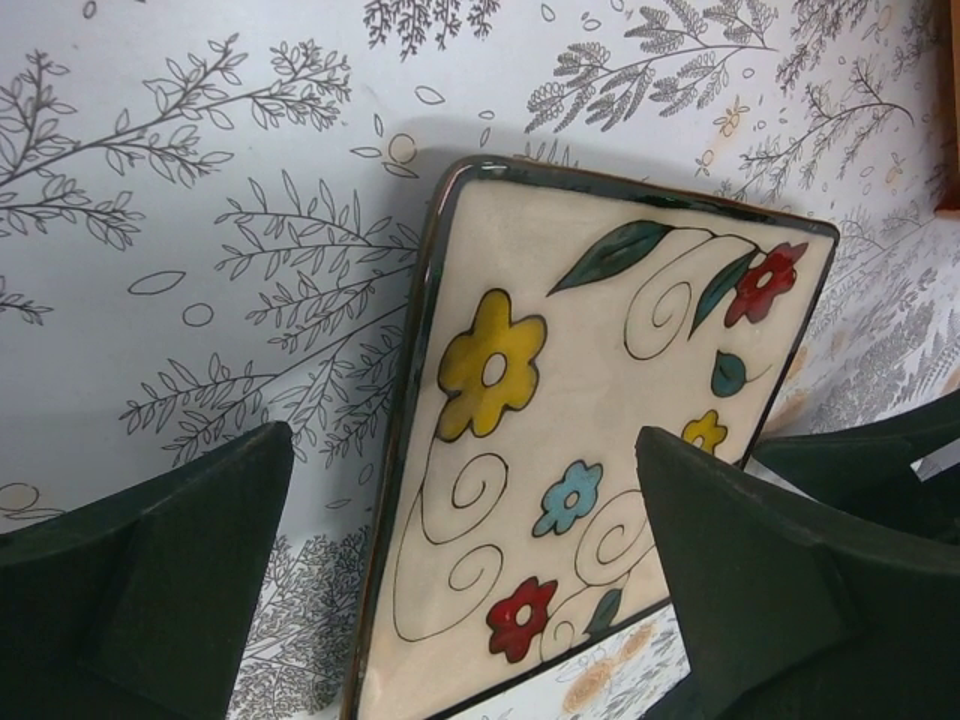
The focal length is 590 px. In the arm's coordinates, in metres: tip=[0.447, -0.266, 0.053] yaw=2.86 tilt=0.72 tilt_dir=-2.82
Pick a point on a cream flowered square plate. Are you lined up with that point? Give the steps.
Cream flowered square plate: pixel (588, 308)
Where the gripper would land if lowered vertically: (430, 410)
Gap right in the picture ≈ 0.064 m
Gap up in the picture ≈ 0.013 m
Picture right, in the arm's axes = (cos(yaw), sin(yaw)) = (cos(2.86), sin(2.86)) = (-0.961, 0.278)
Picture up, in the arm's axes = (-sin(yaw), cos(yaw)) = (-0.278, -0.961)
Move = gap right × picture right + gap up × picture up = 0.064 × (-0.961, 0.278) + 0.013 × (-0.278, -0.961) = (-0.065, 0.005) m
Target = tip + move = (0.447, -0.266) + (-0.065, 0.005) = (0.382, -0.261) m
Distance to move = √((-0.065)² + 0.005²) = 0.065 m
Lined up (within 0.02 m)? 0.065 ≥ 0.02, so no
